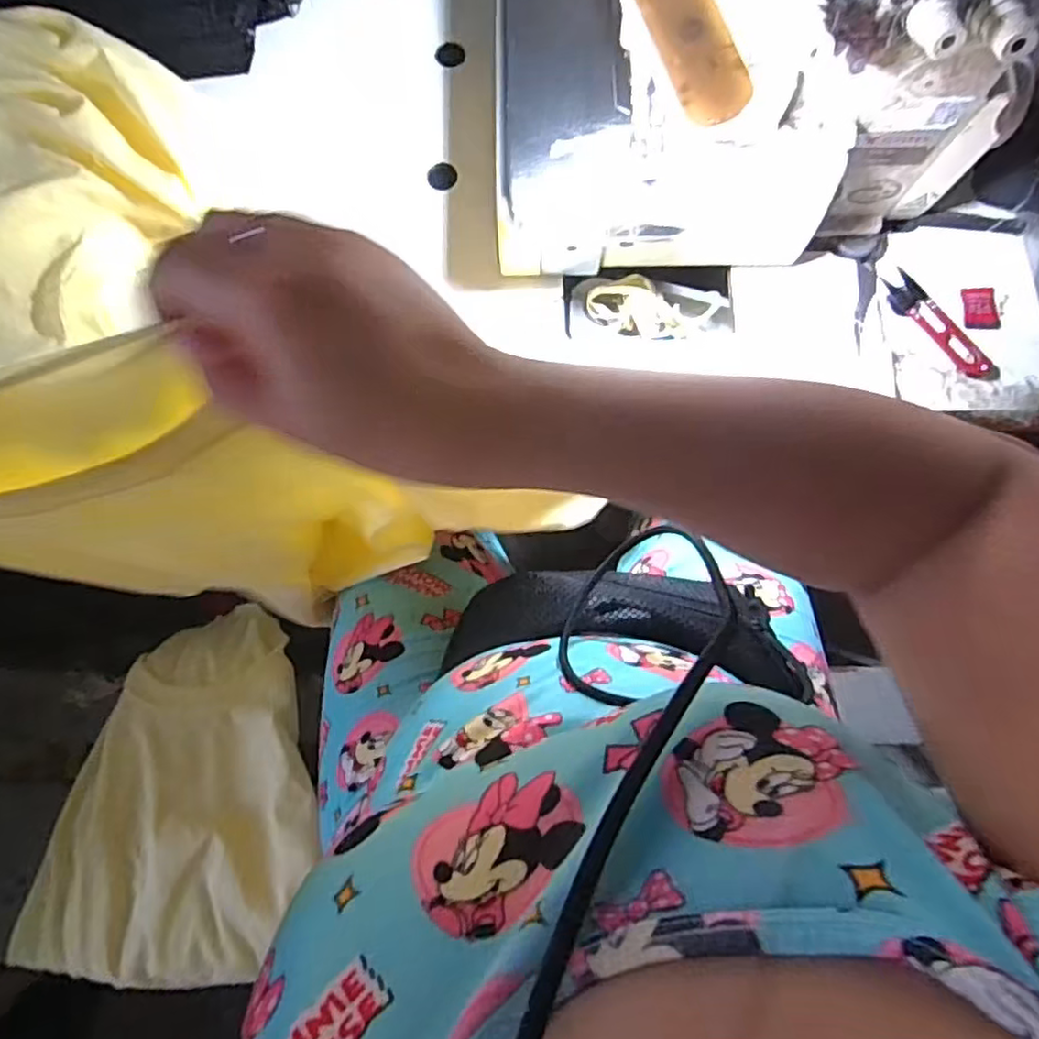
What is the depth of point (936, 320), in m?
0.481
